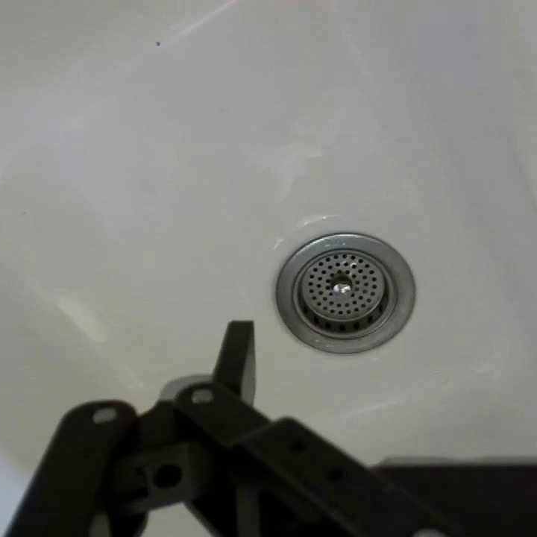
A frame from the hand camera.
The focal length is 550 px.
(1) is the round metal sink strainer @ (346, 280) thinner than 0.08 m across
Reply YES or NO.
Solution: NO
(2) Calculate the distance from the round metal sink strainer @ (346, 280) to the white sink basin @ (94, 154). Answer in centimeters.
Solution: Estimated: 21.4 cm.
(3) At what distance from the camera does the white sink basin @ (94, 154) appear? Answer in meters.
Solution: It's about 0.397 m away.
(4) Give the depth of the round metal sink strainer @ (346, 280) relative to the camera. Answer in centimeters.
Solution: Looks like 44.5 cm.
